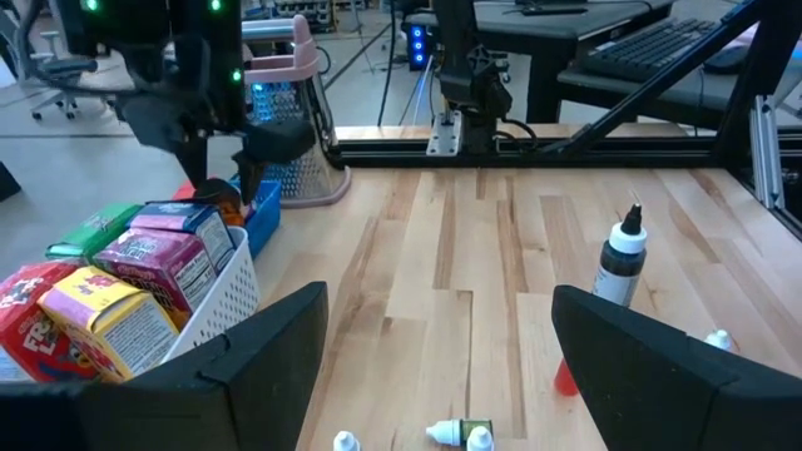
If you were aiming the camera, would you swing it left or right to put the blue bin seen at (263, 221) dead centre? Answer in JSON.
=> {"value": "left"}
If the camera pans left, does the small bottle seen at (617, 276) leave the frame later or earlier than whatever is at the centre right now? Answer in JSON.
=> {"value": "earlier"}
